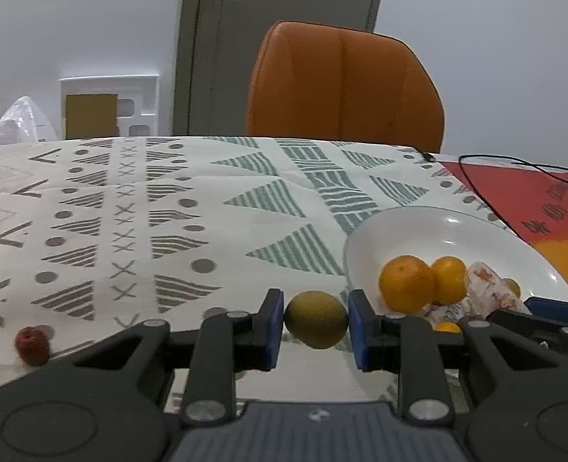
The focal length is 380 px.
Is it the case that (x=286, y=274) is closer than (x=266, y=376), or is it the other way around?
(x=266, y=376)

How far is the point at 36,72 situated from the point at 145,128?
0.605 meters

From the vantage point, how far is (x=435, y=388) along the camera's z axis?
0.216 feet

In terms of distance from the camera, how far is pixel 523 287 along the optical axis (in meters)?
0.294

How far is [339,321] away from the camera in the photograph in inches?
5.32

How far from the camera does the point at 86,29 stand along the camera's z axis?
51.24 inches

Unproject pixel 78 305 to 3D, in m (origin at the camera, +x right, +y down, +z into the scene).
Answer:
(-0.147, 0.054, 0.240)

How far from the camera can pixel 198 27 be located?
56.37 inches

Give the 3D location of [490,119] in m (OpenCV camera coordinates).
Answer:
(0.636, -0.343, 1.021)

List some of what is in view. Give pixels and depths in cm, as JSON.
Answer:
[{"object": "yellow-green round fruit", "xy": [315, 318], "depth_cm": 13.4}, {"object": "orange chair", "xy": [345, 86], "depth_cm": 79.8}, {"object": "white plate", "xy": [429, 225], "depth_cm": 33.9}, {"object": "red fruit", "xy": [33, 345], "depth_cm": 19.0}]

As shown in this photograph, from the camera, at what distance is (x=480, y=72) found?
3.380 ft

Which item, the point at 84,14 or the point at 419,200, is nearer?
the point at 419,200

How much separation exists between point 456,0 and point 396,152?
94.9 centimetres

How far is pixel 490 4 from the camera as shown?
2.998ft

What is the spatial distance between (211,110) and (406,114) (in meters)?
1.078

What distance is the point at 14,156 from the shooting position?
403mm

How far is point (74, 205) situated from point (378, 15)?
1.697m

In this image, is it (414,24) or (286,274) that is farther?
(414,24)
